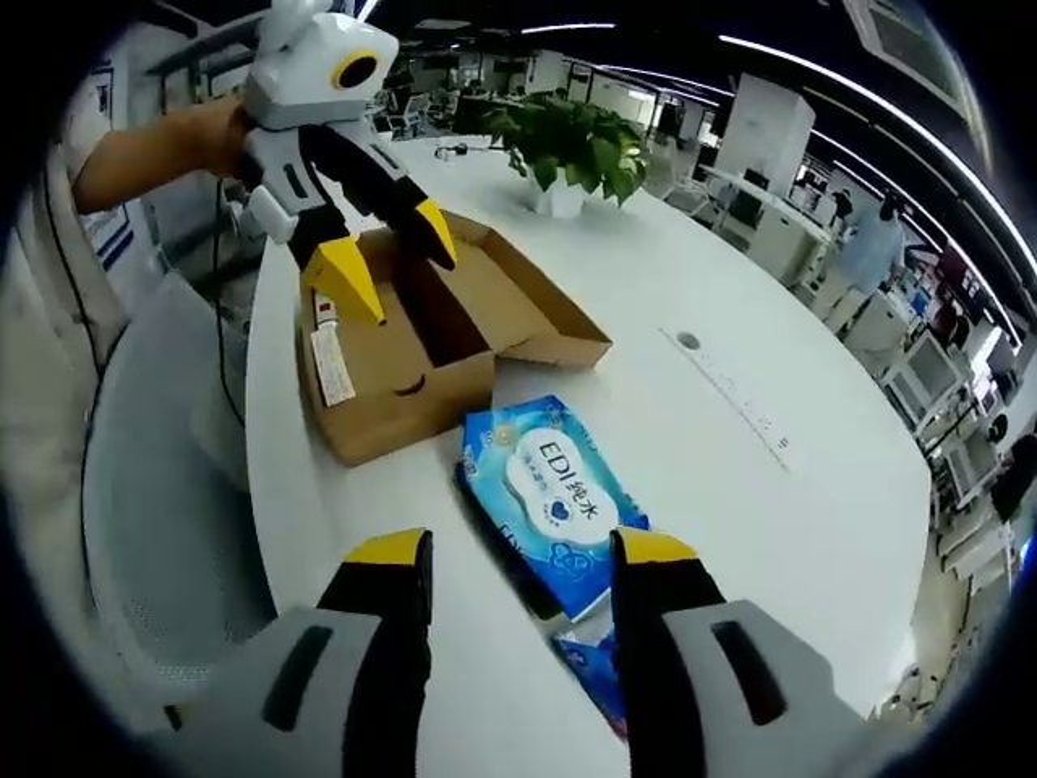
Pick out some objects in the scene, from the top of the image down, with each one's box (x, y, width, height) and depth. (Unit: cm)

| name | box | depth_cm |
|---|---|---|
| office chair | [428, 89, 32, 42] | 440.4 |
| green potted plant | [484, 92, 163, 125] | 55.9 |
| office chair | [728, 191, 34, 38] | 322.8 |
| brown cardboard box | [298, 212, 313, 253] | 36.5 |
| blue wet wipes pack | [459, 395, 189, 224] | 26.6 |

